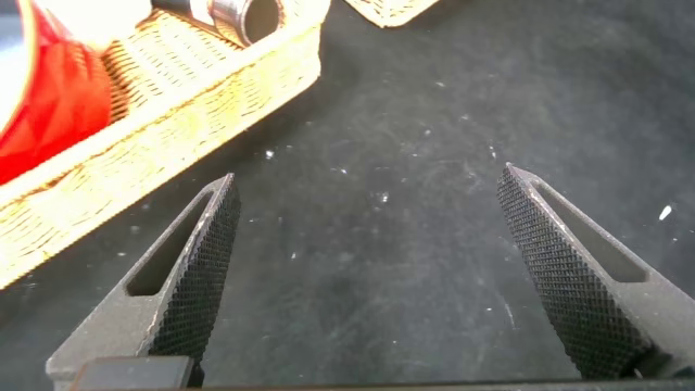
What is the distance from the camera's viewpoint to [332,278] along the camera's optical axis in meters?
0.23

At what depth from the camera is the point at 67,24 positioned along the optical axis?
0.24 m

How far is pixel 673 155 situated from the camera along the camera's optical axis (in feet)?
1.00

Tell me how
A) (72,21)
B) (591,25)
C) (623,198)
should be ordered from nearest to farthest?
(72,21)
(623,198)
(591,25)

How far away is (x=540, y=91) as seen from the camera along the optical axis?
316 mm

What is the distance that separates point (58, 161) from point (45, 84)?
38 millimetres

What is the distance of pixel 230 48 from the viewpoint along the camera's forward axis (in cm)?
28.4

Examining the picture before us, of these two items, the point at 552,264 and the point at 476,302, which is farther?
the point at 476,302

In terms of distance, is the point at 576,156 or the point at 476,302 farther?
the point at 576,156

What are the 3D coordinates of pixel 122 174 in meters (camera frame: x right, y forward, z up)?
(-0.128, 0.205, 0.011)

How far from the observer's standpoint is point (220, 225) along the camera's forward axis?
106 millimetres

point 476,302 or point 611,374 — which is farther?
point 476,302

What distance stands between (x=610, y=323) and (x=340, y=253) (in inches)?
6.80

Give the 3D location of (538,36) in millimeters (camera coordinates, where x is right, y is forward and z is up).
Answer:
(196, 346, 156)

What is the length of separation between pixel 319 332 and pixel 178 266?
0.15m

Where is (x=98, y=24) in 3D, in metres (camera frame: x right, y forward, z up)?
(-0.175, 0.251, 0.122)

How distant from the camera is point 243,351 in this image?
0.20 metres

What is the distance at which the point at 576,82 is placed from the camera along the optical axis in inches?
12.86

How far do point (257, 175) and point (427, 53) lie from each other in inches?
7.55

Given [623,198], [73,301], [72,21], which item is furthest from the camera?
[623,198]

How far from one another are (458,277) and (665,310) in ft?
0.56

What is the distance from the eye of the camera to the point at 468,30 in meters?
0.34

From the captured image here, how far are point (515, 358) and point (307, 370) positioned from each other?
130 millimetres
